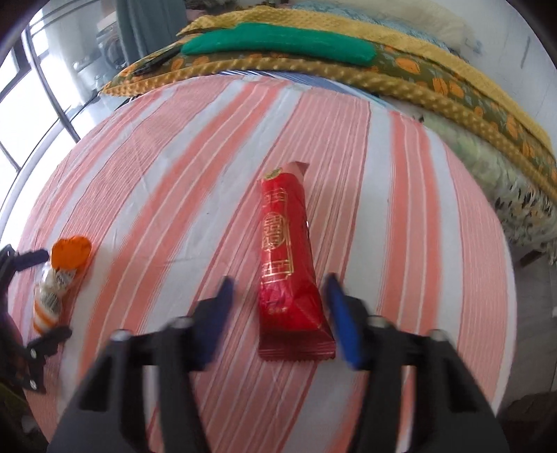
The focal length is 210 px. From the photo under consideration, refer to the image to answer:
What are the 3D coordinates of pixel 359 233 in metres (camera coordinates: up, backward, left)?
(-0.002, -0.140, -0.056)

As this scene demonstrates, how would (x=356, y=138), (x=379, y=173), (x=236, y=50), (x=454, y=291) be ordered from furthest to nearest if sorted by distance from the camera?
(x=236, y=50) → (x=356, y=138) → (x=379, y=173) → (x=454, y=291)

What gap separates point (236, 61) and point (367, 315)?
38.8 centimetres

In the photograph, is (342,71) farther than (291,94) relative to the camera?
Yes

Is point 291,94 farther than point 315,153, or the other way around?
point 291,94

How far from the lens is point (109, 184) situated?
163mm

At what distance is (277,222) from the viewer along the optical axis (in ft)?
0.361

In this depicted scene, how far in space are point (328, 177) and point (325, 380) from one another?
0.143m

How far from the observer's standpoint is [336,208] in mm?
149

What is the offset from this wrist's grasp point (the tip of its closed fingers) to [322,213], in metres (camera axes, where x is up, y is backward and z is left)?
(0.049, -0.018, -0.030)

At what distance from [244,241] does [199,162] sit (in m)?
0.087

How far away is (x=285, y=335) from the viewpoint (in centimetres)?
8.9

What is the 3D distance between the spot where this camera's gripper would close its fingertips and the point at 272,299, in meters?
0.036

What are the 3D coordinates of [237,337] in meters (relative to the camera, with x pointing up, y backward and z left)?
(-0.061, -0.109, 0.023)

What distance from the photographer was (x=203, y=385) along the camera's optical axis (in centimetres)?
9.4

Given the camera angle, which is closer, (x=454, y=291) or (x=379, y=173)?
(x=454, y=291)

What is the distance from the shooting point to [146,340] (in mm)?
68

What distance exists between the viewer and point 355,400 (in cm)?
9.0

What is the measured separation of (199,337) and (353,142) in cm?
19.7

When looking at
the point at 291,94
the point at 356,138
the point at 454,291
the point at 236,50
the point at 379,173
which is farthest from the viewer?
the point at 236,50

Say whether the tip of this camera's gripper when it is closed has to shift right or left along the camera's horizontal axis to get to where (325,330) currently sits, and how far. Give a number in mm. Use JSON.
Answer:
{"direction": "right", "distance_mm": 20}

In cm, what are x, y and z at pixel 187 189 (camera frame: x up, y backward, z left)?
(3.2, -15.7, 7.2)

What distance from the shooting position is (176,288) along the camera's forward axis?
121 mm

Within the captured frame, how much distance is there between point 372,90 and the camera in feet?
0.910

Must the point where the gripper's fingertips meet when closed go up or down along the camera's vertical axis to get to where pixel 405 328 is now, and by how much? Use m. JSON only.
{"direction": "down", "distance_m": 0.026}

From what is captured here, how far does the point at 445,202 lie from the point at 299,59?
301 millimetres

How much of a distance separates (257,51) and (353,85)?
171 mm
